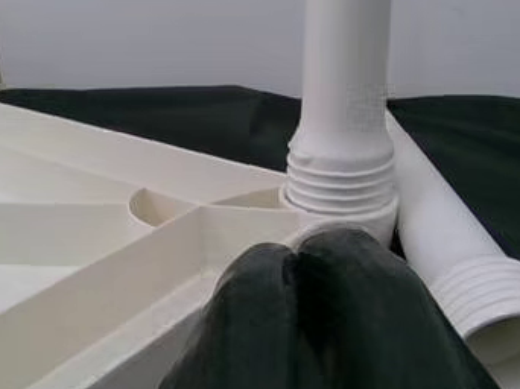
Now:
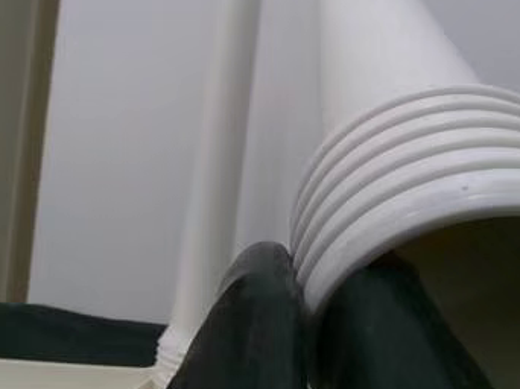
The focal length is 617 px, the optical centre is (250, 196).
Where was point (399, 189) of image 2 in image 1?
moved
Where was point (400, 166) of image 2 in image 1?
moved
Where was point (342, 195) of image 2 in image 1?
moved
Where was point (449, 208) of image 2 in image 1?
moved
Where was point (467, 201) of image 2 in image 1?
moved
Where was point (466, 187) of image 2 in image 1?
moved
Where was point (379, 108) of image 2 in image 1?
moved
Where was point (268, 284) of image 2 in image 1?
on the gripper
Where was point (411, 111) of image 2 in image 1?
moved
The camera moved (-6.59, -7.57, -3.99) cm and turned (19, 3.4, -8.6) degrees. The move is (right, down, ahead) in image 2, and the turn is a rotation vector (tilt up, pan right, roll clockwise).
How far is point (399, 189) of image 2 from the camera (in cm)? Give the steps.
In image 1: it moved, so can't triangulate
Estimated depth ≈ 7.2 cm
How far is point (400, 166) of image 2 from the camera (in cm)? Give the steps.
In image 1: it moved, so can't triangulate
Estimated depth ≈ 7.5 cm
